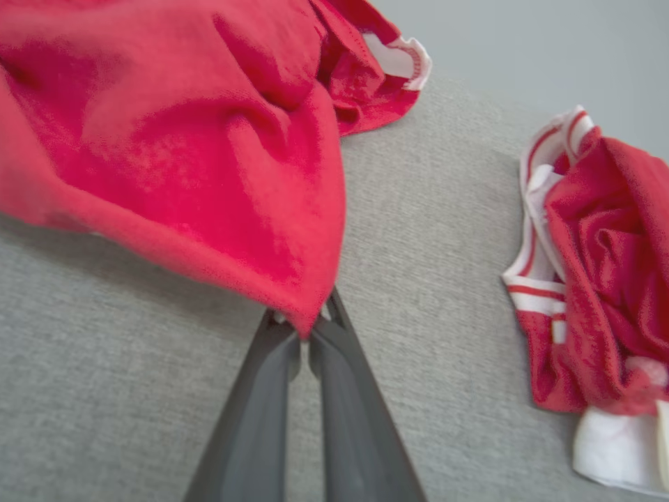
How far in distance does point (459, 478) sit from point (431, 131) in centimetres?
18.8

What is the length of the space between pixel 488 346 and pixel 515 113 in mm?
239

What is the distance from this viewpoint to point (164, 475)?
8.6 cm

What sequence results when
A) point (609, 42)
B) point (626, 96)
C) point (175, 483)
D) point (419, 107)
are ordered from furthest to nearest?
point (626, 96)
point (609, 42)
point (419, 107)
point (175, 483)

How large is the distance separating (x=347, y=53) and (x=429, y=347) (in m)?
0.14

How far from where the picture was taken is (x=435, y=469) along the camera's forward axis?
0.373 feet

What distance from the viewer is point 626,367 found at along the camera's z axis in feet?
0.42

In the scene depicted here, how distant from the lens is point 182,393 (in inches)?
3.82

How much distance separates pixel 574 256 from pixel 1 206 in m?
0.21

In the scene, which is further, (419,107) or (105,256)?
(419,107)

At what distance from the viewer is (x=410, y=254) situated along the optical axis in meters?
0.16

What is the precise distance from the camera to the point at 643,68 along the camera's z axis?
1.830 feet

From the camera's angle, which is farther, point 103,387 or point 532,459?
point 532,459

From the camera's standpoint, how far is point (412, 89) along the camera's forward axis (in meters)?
0.21

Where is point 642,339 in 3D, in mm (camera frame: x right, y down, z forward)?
(106, 30, 127)

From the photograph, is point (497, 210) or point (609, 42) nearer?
point (497, 210)

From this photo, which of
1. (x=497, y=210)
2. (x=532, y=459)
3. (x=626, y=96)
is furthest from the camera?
(x=626, y=96)

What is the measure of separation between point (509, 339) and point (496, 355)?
12mm

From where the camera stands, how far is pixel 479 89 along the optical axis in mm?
315

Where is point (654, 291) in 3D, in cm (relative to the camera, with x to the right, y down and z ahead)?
(11.5, 1.5, 13.5)

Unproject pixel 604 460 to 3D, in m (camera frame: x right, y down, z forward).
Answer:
(0.096, 0.075, 0.130)

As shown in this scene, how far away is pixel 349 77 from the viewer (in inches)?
7.20

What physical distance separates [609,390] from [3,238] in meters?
0.21
